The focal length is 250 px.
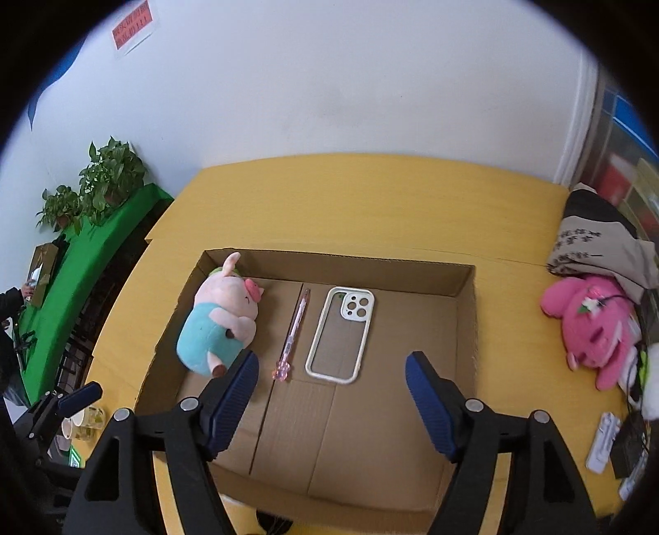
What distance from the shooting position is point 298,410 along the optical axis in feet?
0.98

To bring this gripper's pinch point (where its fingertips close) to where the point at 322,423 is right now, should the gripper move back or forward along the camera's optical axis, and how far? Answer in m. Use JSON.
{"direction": "forward", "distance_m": 0.157}

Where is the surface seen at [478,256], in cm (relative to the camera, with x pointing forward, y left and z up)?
(39.3, -25.9, 4.8)

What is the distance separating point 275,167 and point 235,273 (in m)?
0.48

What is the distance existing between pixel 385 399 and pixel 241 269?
1.016ft

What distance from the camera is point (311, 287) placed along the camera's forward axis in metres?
0.41

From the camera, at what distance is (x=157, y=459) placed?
265mm

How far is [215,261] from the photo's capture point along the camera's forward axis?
1.321 ft

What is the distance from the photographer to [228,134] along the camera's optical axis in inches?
25.96

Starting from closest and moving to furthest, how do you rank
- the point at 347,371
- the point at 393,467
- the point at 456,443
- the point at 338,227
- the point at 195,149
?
the point at 456,443 → the point at 393,467 → the point at 347,371 → the point at 338,227 → the point at 195,149

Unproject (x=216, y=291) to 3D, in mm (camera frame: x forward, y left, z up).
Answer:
(321, 157, -12)

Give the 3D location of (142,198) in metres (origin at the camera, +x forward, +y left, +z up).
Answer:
(0.838, 0.834, 0.370)

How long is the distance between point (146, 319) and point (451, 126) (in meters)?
0.88

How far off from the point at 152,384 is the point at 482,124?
90.7 cm

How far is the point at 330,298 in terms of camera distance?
38.7 cm

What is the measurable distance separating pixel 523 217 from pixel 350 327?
44.7cm

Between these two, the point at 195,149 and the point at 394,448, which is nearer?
the point at 394,448

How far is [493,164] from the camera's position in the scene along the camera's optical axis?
56.8cm

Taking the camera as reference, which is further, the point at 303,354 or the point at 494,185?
the point at 494,185

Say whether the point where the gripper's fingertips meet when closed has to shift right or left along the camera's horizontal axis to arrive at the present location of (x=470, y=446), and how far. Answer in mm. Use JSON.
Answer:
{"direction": "right", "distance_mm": 42}

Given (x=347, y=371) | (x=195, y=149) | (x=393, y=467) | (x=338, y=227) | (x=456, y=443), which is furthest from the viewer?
(x=195, y=149)

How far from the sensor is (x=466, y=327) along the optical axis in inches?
11.51

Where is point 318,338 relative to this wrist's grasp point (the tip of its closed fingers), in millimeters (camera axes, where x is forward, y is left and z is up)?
(224, 19, -42)

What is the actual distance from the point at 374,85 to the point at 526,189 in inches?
18.23

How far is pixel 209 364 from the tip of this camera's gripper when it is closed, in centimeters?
21.0

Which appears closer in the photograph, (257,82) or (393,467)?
(393,467)

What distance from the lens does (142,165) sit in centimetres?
77.0
